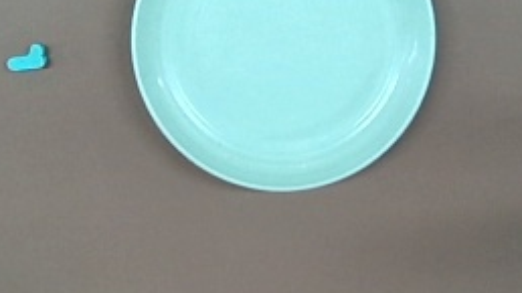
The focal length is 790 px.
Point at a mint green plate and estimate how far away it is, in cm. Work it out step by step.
Position in the image: (284, 15)
Edges: (132, 39), (433, 39)
Apparent size = 433 - 132 = 301 px
Actual size ≈ 19.7 cm
Depth = focal length × actual size / apparent size = 790 × 19.7 / 301 = 51.7 cm
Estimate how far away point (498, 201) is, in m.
0.56
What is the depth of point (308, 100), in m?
0.54
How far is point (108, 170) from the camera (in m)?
0.56
